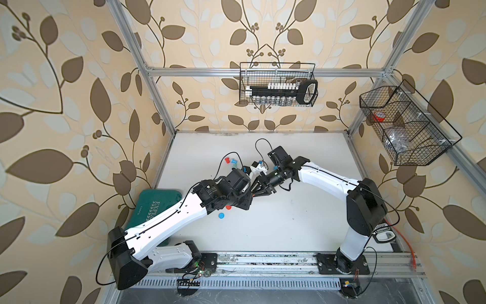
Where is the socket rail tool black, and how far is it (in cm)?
(304, 91), 84.6 cm
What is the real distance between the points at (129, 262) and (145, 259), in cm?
4.8
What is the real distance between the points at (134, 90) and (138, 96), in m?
0.030
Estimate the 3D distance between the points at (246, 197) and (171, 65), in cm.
75.1
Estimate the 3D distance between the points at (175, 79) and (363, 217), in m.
1.008
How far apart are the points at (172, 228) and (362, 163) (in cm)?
110.6
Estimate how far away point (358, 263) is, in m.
0.750
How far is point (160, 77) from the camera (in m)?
0.979
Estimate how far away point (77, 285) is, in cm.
60.9
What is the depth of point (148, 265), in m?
0.459
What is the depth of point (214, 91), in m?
1.031
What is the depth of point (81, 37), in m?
0.605
